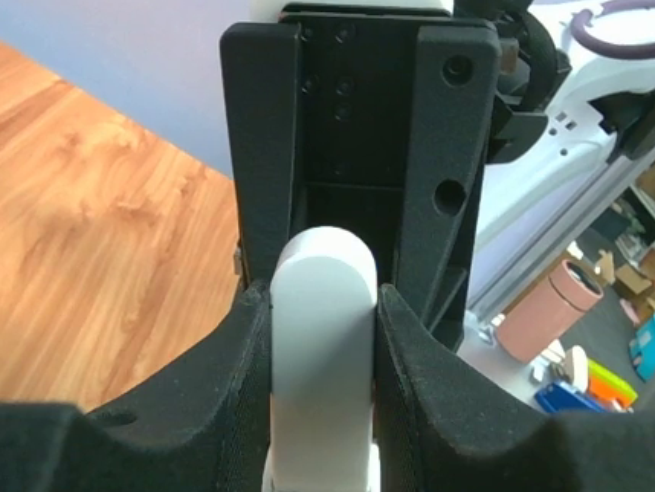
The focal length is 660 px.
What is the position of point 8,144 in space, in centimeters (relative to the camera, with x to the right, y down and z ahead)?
(-28.4, -9.1, 57.9)

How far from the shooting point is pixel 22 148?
0.586m

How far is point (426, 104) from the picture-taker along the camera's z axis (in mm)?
168

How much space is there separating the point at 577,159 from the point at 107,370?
37.7 centimetres

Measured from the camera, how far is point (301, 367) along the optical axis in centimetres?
13.5

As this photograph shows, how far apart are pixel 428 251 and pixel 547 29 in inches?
9.52

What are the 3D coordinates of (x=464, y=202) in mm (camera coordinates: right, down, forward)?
(36, -12, 173)

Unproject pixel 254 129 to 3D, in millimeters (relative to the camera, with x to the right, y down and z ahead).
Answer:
(-20, -32, 177)

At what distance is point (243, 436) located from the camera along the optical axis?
0.090 meters

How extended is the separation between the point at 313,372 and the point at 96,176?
540mm

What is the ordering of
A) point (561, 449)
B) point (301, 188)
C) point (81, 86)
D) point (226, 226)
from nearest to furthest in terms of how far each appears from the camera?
point (561, 449)
point (301, 188)
point (226, 226)
point (81, 86)

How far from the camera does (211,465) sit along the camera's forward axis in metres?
0.067

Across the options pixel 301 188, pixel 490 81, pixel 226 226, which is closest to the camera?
pixel 490 81

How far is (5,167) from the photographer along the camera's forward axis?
55.5 centimetres

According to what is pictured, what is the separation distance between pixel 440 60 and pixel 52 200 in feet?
1.558

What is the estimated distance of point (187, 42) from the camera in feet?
2.409

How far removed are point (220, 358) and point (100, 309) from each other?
1.428ft

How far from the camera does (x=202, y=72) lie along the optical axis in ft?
2.469

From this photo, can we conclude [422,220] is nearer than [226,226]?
Yes

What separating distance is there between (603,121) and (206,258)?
14.49 inches

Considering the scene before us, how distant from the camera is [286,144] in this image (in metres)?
0.176

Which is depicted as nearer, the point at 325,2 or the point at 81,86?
the point at 325,2

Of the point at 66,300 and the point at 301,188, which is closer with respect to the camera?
the point at 301,188
